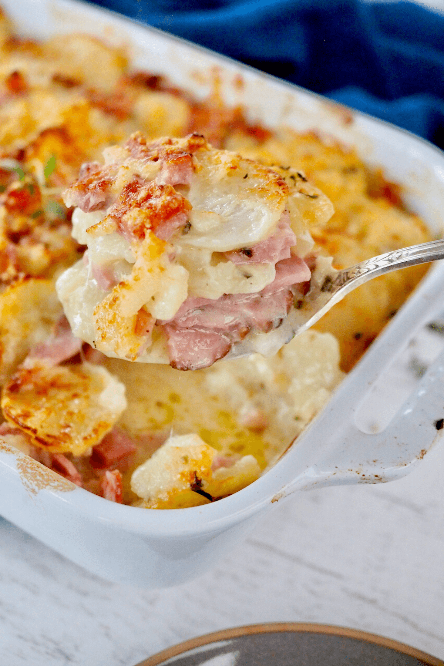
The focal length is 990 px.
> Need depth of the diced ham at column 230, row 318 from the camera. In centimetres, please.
The range from the camera to the diced ham at column 230, row 318 is 31.7 centimetres.
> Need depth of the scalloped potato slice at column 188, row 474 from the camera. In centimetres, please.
The range from the camera to the scalloped potato slice at column 188, row 474 is 31.8 centimetres.
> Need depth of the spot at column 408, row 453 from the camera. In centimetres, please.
The range from the camera to the spot at column 408, row 453 is 30.9 centimetres.
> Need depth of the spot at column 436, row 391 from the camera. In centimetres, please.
The range from the camera to the spot at column 436, row 391 is 31.7 centimetres.
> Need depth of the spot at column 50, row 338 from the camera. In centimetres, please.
The range from the camera to the spot at column 50, row 338 is 35.6 centimetres.
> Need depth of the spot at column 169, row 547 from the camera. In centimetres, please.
The range from the camera to the spot at column 169, row 547 is 29.6 centimetres.
